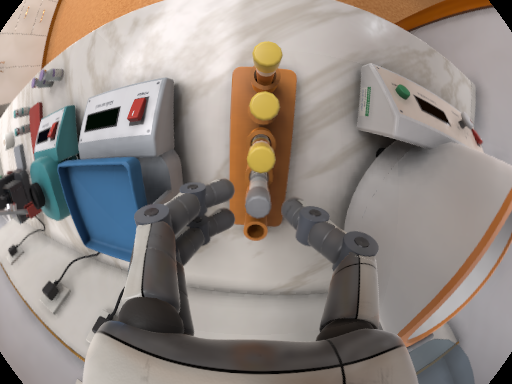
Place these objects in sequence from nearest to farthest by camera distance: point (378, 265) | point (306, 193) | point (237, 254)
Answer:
point (378, 265)
point (306, 193)
point (237, 254)

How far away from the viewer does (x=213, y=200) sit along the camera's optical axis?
108 millimetres

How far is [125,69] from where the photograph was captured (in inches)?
6.77

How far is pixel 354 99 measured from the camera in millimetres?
189

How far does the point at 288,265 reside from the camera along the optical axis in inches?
11.86

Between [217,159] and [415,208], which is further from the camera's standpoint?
[217,159]

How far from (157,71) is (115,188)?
0.520 ft

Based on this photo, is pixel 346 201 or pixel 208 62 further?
pixel 346 201

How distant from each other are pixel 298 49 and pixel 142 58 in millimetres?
208

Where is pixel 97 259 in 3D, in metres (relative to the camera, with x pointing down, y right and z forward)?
(0.184, -0.433, 0.338)

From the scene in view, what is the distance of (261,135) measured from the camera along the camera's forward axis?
0.17 m

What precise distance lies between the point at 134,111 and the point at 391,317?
331 millimetres

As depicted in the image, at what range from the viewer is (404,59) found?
15.2cm

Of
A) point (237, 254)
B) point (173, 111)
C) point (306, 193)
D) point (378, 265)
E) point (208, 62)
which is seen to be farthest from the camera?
point (237, 254)

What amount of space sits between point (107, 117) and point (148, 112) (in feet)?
0.23

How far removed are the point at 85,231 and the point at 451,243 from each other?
40.9cm

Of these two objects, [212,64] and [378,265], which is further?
[212,64]

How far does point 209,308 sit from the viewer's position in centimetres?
29.3

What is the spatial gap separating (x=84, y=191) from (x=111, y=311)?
0.861 ft

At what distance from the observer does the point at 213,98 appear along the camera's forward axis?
19.6 cm

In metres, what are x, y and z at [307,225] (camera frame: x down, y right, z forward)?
(0.019, 0.029, 0.099)

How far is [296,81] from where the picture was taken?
0.18m

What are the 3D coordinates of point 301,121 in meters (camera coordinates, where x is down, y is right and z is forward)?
(-0.086, 0.055, 0.206)
